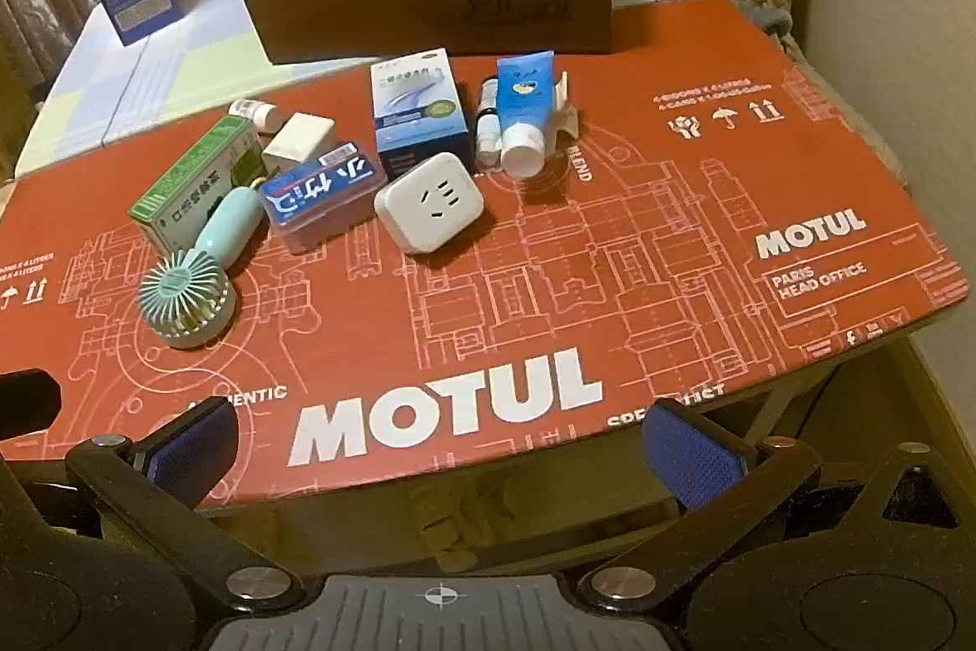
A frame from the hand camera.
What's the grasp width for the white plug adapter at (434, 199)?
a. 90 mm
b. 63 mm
b
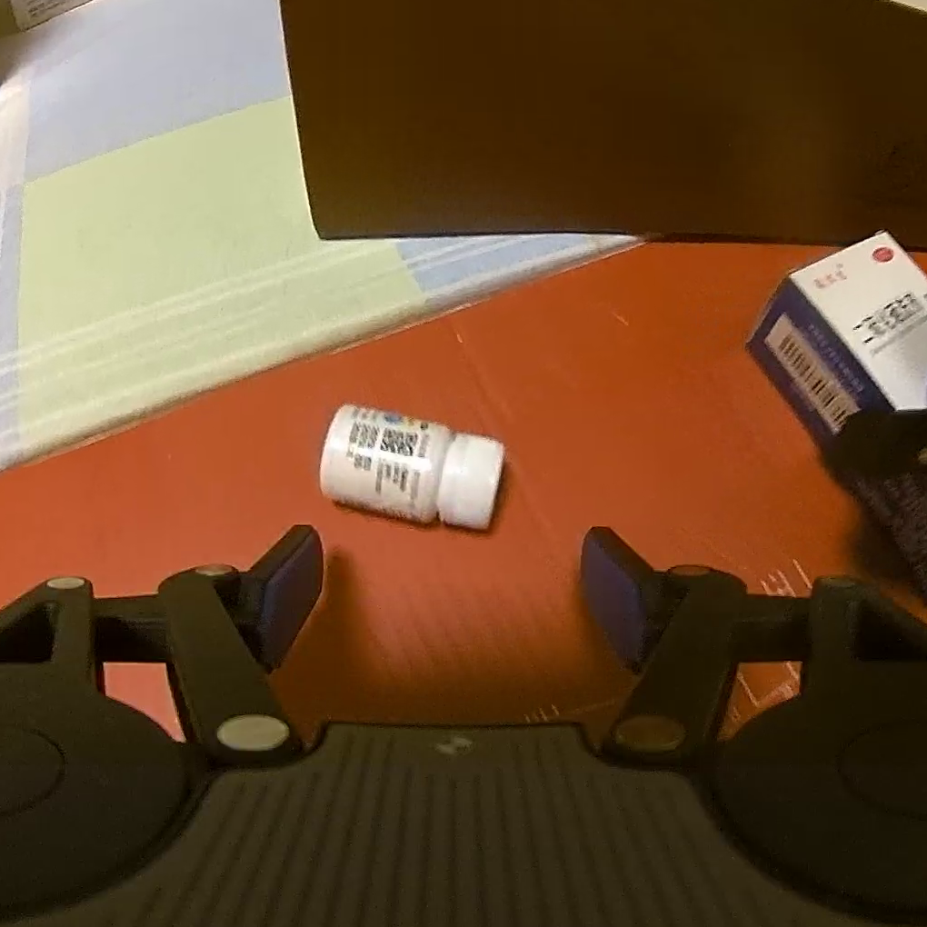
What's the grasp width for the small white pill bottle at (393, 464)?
27 mm
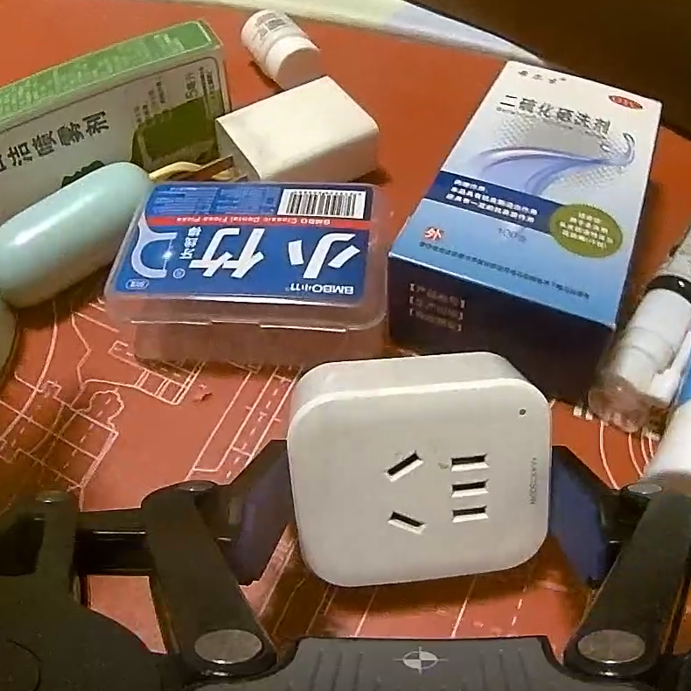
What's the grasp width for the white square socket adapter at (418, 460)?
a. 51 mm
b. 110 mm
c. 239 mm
a
